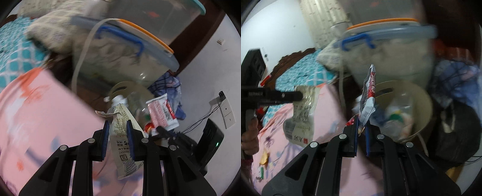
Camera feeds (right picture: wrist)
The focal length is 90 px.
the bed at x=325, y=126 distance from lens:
23.7 centimetres
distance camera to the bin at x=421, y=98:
23.5 centimetres
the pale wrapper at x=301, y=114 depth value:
14.9 centimetres
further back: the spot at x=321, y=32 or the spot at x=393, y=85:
the spot at x=321, y=32
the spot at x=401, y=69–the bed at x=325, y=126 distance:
28.7 centimetres
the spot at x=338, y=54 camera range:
51.2 centimetres
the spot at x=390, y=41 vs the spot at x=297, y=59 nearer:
the spot at x=390, y=41
